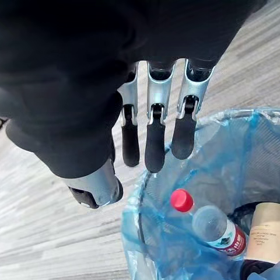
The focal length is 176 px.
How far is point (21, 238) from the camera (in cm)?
89.8
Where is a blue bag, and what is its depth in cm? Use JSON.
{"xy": [273, 152], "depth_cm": 22.4}
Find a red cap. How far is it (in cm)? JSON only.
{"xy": [183, 200], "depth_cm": 25.4}
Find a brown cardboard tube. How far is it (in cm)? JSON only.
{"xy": [273, 233], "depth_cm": 26.9}
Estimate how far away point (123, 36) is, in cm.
4.9
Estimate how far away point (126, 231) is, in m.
0.206
